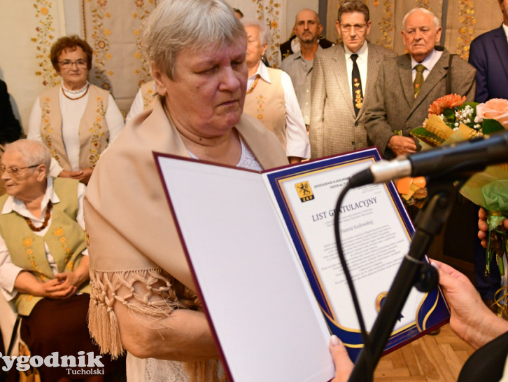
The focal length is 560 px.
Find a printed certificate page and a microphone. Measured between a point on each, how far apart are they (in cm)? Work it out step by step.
Printed certificate page: pixel (360, 242), depth ≈ 79.0 cm
Microphone: pixel (476, 153), depth ≈ 54.3 cm
Offset in the image plane ≈ 16.5 cm
Depth offset = 79.0 - 54.3 = 24.7 cm
Total distance = sqrt(offset in the image plane^2 + depth offset^2) = sqrt(16.5^2 + 24.7^2) = 29.7 cm
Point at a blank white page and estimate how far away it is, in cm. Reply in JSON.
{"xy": [248, 274], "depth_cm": 68.6}
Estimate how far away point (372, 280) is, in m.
0.773
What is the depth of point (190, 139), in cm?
93.7
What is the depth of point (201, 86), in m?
0.881
